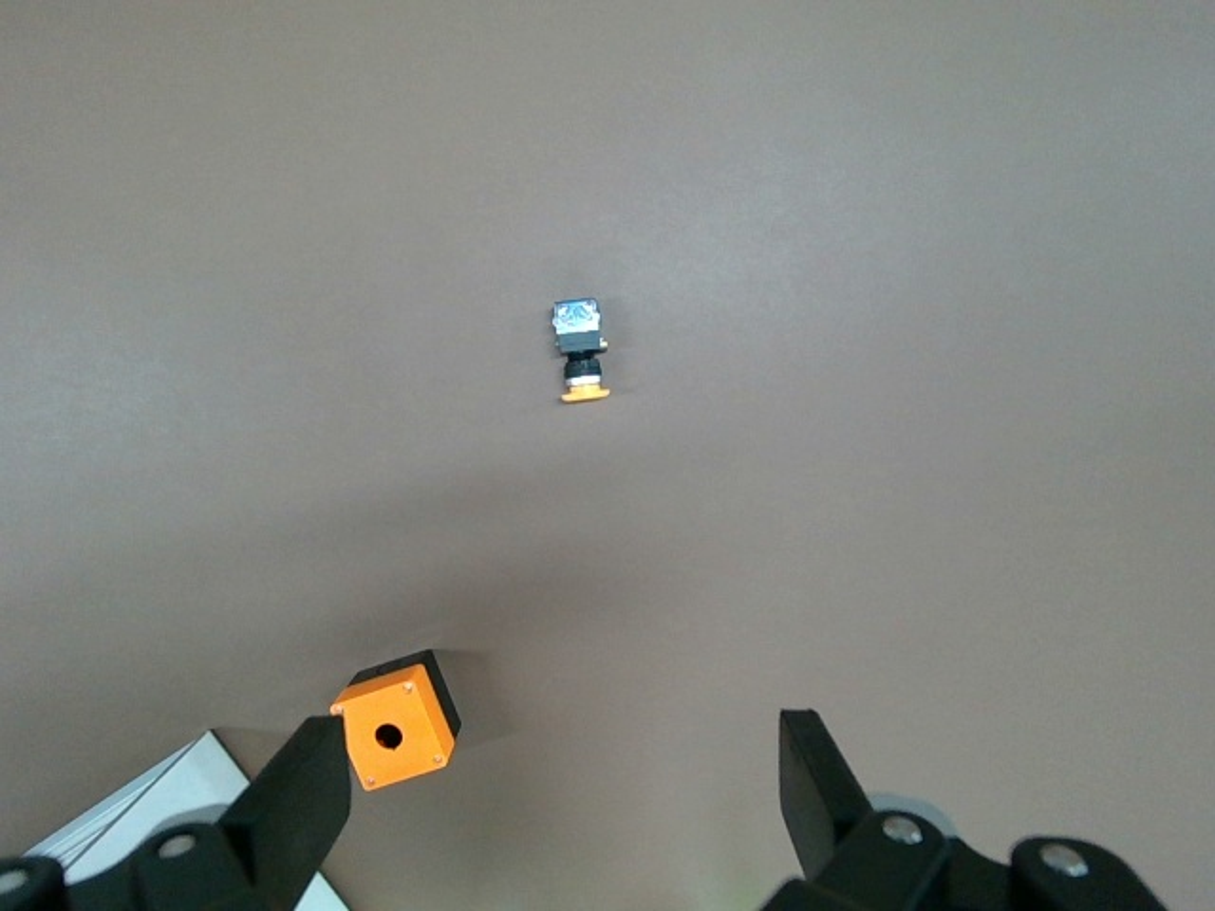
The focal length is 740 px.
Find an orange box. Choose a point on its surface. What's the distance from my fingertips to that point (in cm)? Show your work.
Where the fingertips would meet: pixel (563, 725), depth ≈ 16.4 cm
Orange box: pixel (399, 710), depth ≈ 57.3 cm
Forward = object depth − fingertip depth = 57.3 − 16.4 = 40.9 cm
Right of the fingertips ≈ -15.5 cm
Down from the fingertips ≈ 13.8 cm
Straight-line distance = √(forward² + right² + down²) = √(40.9² + (-15.5)² + 13.8²) = 45.9 cm
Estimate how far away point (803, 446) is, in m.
0.60
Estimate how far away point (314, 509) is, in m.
0.61
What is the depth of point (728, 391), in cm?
59.8
